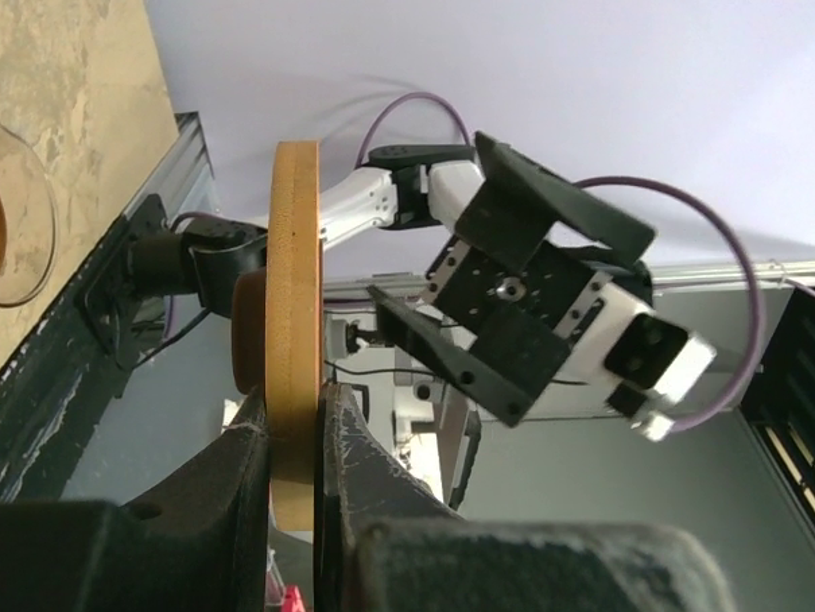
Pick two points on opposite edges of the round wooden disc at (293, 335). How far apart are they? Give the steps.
Real span ≈ 1.2 cm
Edges: (265, 335), (321, 335)
Span in pixels = 321 - 265 = 56 px
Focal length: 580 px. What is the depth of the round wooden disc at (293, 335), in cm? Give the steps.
Depth = focal length * real span / span in pixels = 580 * 1.2 / 56 = 12.4 cm
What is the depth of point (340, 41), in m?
0.72
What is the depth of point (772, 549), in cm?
276.4
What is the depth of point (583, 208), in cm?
31.3
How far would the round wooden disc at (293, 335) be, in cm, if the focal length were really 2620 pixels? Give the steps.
Depth = focal length * real span / span in pixels = 2620 * 1.2 / 56 = 56.1 cm
